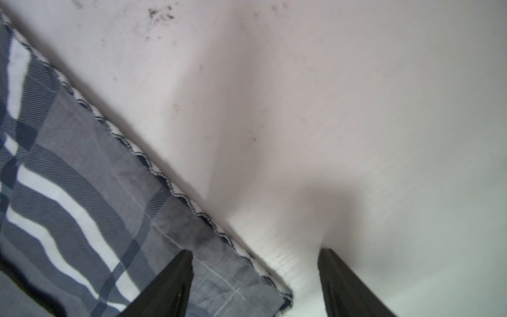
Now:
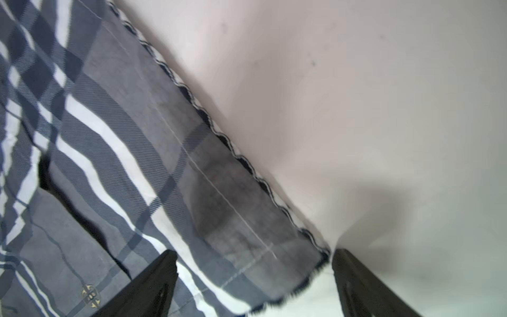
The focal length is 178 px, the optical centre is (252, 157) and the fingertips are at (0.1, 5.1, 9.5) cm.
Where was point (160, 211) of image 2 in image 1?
[124, 276]
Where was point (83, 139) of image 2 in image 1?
[37, 207]
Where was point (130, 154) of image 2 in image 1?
[90, 219]
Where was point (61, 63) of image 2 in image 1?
[12, 133]
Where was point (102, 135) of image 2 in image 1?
[60, 201]
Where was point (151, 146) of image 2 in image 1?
[113, 210]
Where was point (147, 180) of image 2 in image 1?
[109, 245]
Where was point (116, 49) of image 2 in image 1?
[72, 120]
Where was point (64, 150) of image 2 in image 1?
[15, 221]
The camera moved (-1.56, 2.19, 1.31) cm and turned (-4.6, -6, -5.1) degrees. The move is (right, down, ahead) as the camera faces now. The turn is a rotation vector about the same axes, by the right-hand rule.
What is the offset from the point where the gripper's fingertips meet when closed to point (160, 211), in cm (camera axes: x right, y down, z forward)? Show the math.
Match in image 1: (124, 276)
Lens distortion: small, but non-square pixels can throw off triangulation
Depth ~ 12.1 cm
Right of the camera ~ -6.3 cm
Down from the camera ~ 3.4 cm
Offset = (right, down, depth) - fingertips = (-6.3, 3.4, 12.1) - (0.1, 5.1, 9.5) = (-6.4, -1.7, 2.6) cm
Between the fingers? no
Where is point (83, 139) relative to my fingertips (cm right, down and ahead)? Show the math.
Match in image 1: (37, 207)
Lens distortion: small, but non-square pixels can throw off triangulation
Depth ~ 12.7 cm
Right of the camera ~ -12.2 cm
Down from the camera ~ -1.2 cm
Offset = (right, down, depth) - fingertips = (-12.2, -1.2, 12.7) - (0.1, 5.1, 9.5) = (-12.3, -6.3, 3.2) cm
Between the fingers? no
